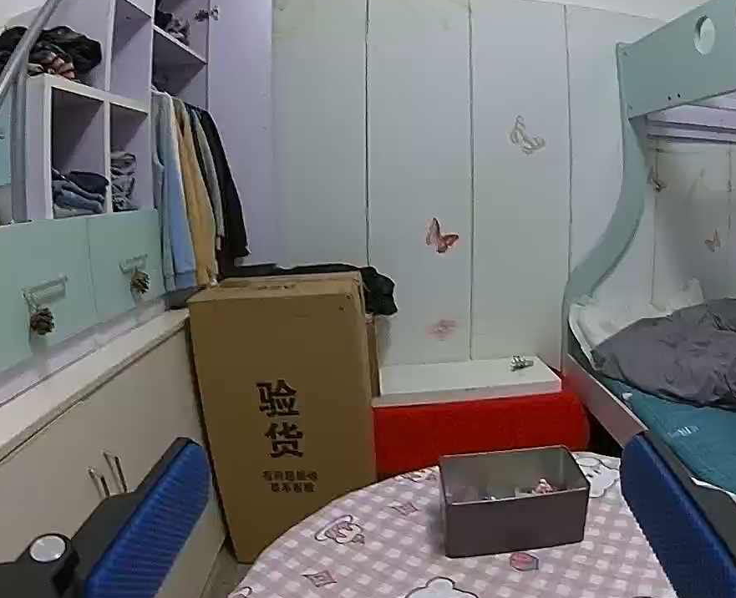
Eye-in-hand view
(1) Find a grey open-topped jewelry box and give the pixel.
Solution: 513,503
(2) what is distance of the red bench to the camera
(Unit: m) No need to be exact.
Solution: The estimated depth of the red bench from the camera is 1.7 m.
(3) Work out how far the tall cardboard box is from the camera's viewpoint. (Unit: m) No need to be exact.
Solution: The distance between the lens and the tall cardboard box is 1.3 m.
